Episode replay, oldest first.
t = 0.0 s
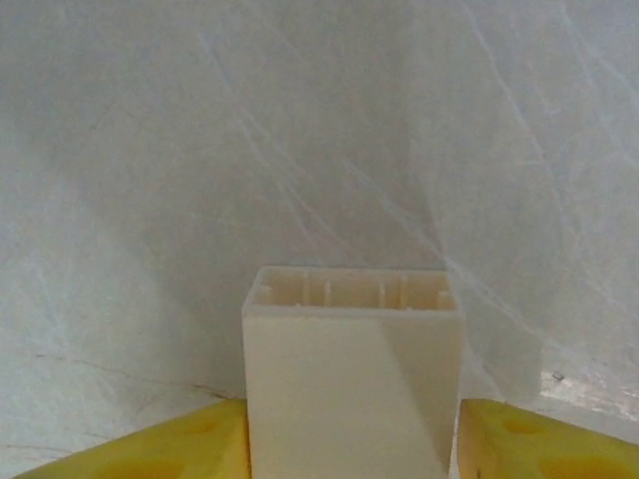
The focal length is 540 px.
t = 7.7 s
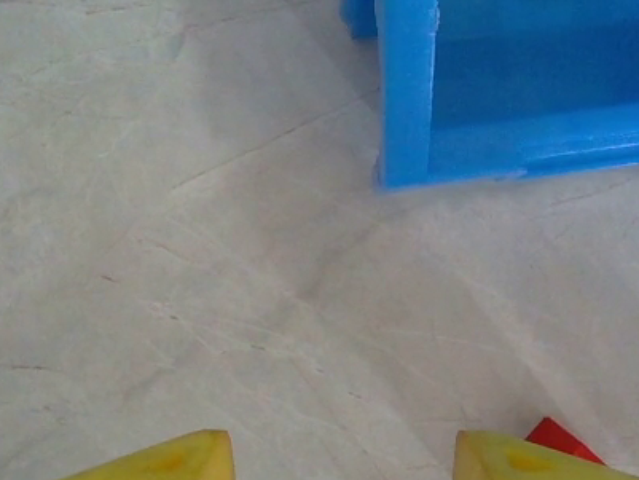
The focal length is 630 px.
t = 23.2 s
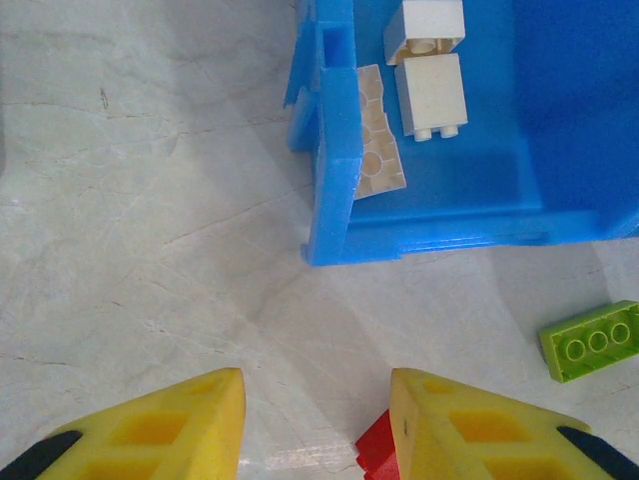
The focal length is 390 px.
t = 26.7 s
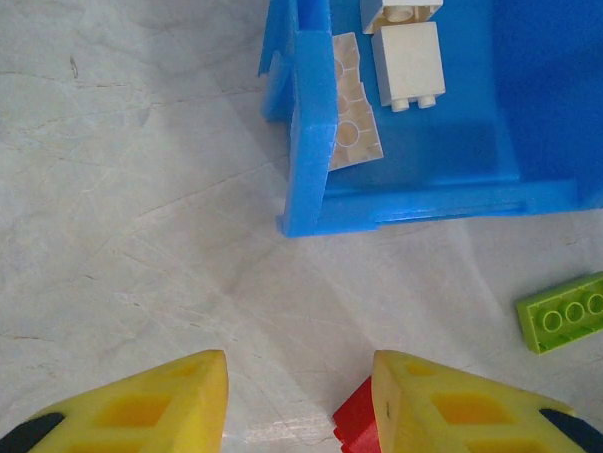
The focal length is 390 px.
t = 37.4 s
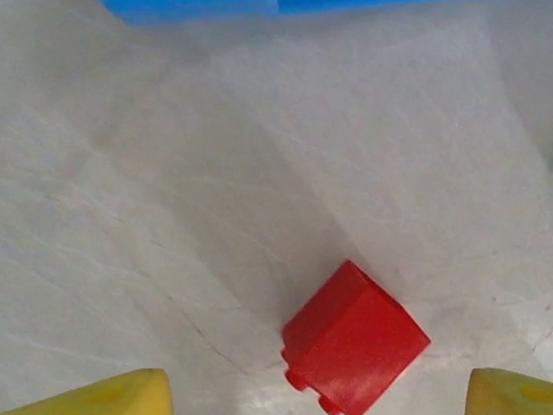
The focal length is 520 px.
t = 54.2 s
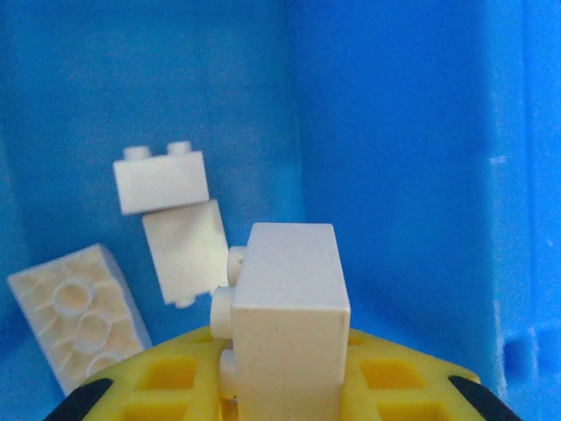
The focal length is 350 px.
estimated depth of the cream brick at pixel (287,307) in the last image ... 5.9 centimeters
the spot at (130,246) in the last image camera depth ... 15.5 centimeters
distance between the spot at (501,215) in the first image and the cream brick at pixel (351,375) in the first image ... 3.4 centimeters
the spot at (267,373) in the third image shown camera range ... 21.9 centimeters
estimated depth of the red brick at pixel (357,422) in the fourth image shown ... 20.8 centimeters
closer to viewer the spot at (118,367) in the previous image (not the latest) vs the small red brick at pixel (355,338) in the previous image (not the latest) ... The small red brick at pixel (355,338) in the previous image (not the latest)
